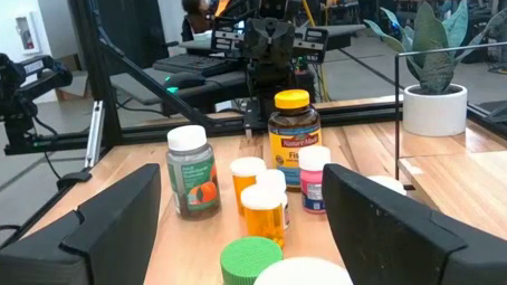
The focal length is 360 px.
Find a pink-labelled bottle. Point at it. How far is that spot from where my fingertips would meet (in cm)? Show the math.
Where the fingertips would meet: at (249, 177), depth ≈ 10.9 cm
Pink-labelled bottle: at (315, 155), depth ≈ 43.9 cm
Ahead = object depth - fingertip depth = 43.9 - 10.9 = 33.0 cm
Right of the fingertips ≈ 11.2 cm
Down from the fingertips ≈ 3.0 cm
Total distance = √(ahead² + right² + down²) = √(33.0² + 11.2² + 3.0²) = 35.0 cm
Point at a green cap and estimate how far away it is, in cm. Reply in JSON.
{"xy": [250, 253], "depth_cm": 25.8}
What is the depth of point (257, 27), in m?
0.540
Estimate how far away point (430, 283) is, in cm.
6.2
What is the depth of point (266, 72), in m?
0.715
